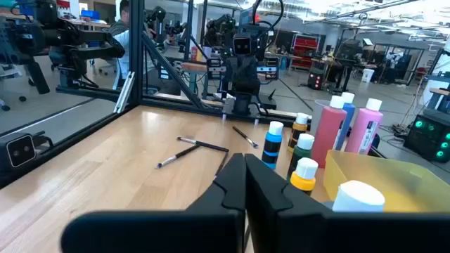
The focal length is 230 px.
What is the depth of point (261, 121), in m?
0.757
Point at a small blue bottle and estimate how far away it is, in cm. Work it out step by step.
Pixel: (347, 102)
Edge pixels: (342, 146), (349, 92)
Apparent size = √((349 - 342)² + (146 - 92)²) = 54 px
Physical size ≈ 13.0 cm
Distance from the camera = focal length × physical size / apparent size = 230 × 13.0 / 54 = 55.4 cm
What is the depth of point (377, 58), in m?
4.650
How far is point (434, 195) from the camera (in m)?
0.400
